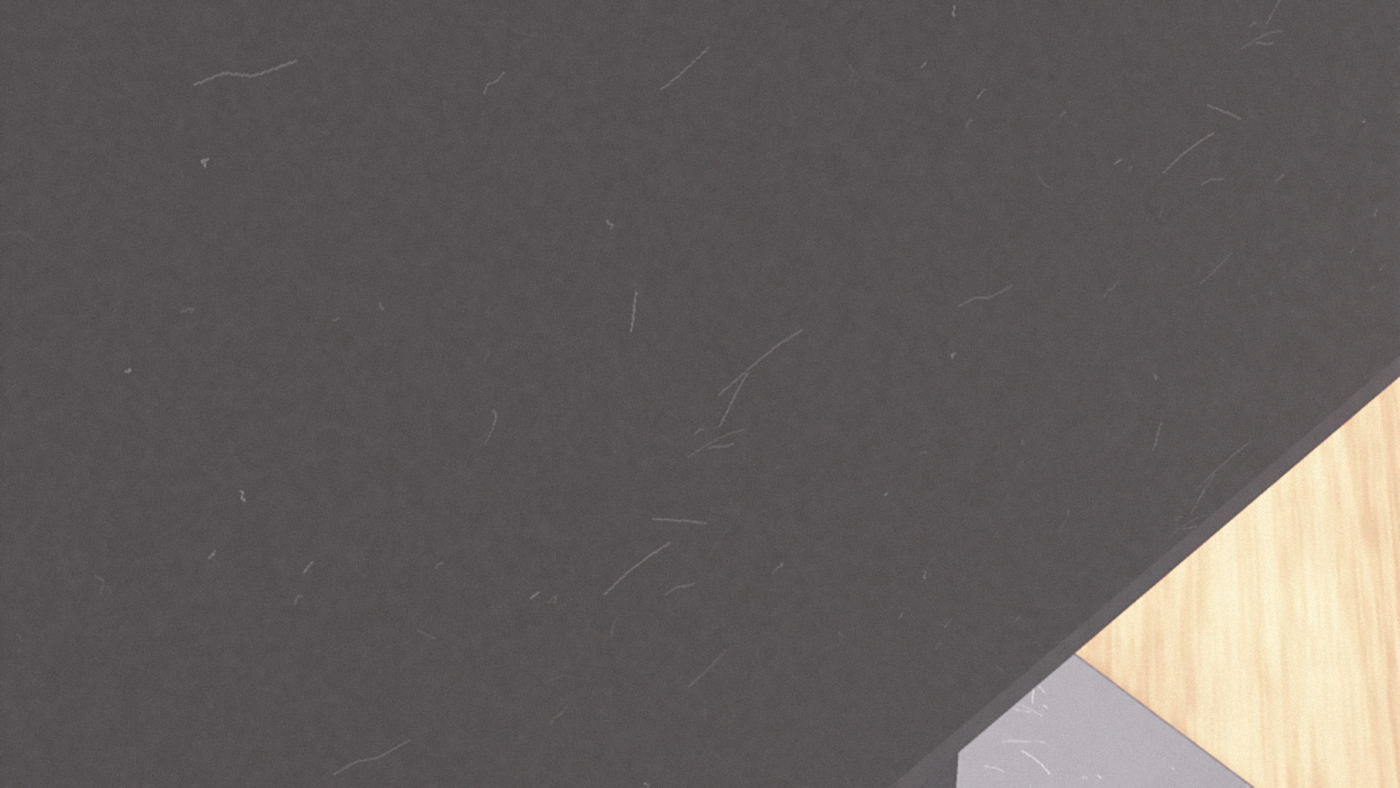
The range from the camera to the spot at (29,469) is 389 mm.
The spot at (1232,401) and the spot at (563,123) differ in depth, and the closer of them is the spot at (563,123).
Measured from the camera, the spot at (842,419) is 544 mm away.
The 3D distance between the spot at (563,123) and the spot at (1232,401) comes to 285 mm.
